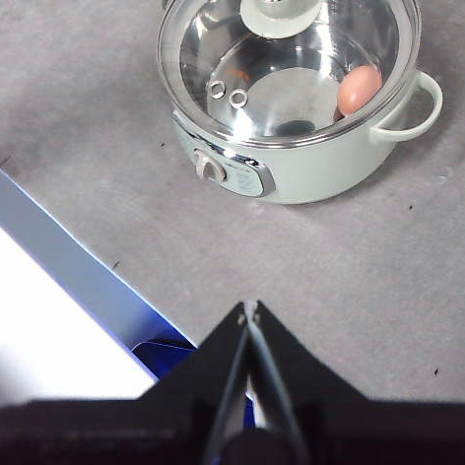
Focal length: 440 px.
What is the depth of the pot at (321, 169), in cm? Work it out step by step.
Real span ≈ 23.9 cm
Edge pixels: (170, 98), (443, 98)
Span in the image = 443 - 170 = 273 px
Depth = focal length * real span / span in the image = 440 * 23.9 / 273 = 38.5 cm
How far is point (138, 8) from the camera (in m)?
0.64
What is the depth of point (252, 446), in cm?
7.0
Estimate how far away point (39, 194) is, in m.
0.55
